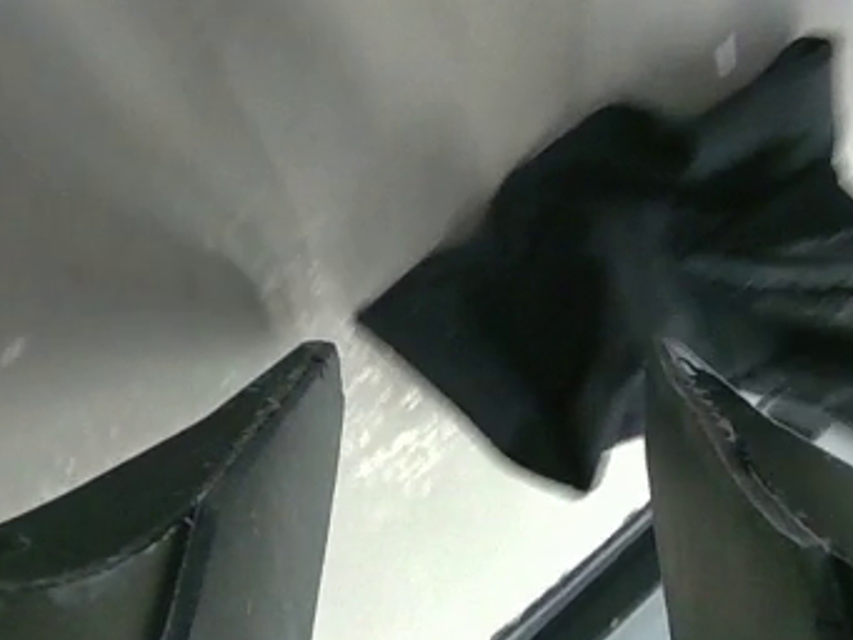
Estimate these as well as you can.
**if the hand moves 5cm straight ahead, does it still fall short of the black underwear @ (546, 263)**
No

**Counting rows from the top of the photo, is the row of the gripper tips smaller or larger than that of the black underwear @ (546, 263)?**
Larger

